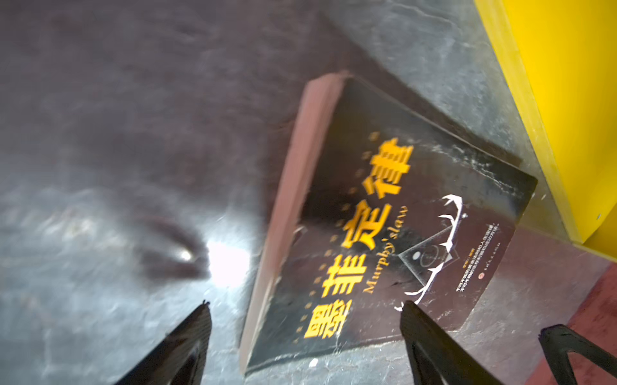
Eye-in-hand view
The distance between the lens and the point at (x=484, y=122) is 16cm.
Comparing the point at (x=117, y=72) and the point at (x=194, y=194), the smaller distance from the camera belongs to the point at (x=117, y=72).
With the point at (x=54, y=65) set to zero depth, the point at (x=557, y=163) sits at 13cm.
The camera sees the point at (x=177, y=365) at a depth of 7cm.
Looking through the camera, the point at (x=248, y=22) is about 8cm away.
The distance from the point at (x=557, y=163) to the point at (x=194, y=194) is 30cm.
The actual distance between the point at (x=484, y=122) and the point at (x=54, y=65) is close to 23cm.
